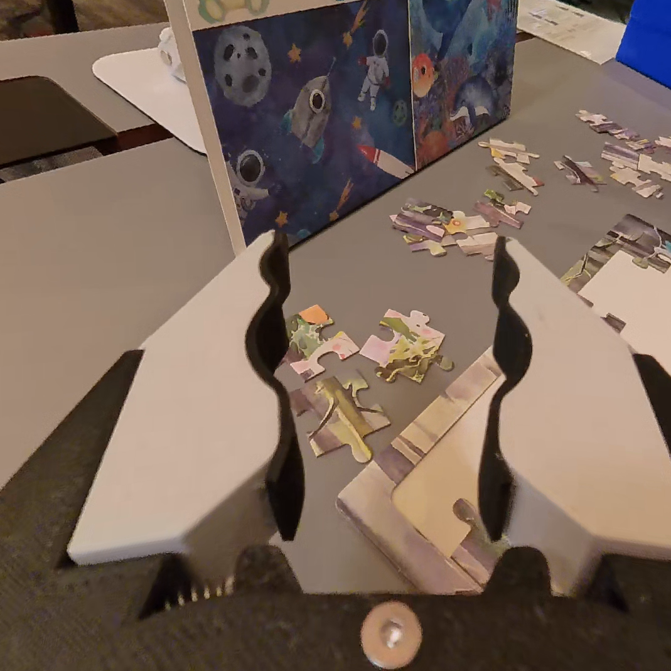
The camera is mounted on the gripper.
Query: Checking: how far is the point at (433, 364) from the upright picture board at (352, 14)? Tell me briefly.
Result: I'd say 7.2 inches.
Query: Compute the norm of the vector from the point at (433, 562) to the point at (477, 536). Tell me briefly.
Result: I get 0.8 inches.
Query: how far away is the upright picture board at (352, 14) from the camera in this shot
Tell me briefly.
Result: It's roughly 9.8 inches from the lens.
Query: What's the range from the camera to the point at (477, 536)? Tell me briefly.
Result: Depth: 7.3 inches.
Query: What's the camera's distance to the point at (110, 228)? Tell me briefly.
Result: 10.9 inches from the camera.
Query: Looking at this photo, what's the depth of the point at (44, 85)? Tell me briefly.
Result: Estimated at 14.4 inches.
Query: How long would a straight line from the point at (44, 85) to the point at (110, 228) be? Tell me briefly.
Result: Close to 6.7 inches.
